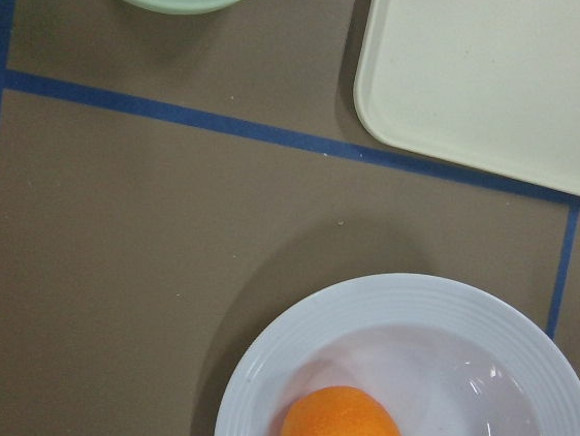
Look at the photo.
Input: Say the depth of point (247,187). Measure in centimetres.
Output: 29.1 cm
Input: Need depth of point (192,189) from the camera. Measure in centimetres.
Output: 28.1 cm
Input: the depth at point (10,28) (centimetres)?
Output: 24.6 cm
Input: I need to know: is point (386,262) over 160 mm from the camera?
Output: yes
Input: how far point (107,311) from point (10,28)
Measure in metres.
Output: 0.161 m
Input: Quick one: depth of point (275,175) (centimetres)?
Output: 29.6 cm
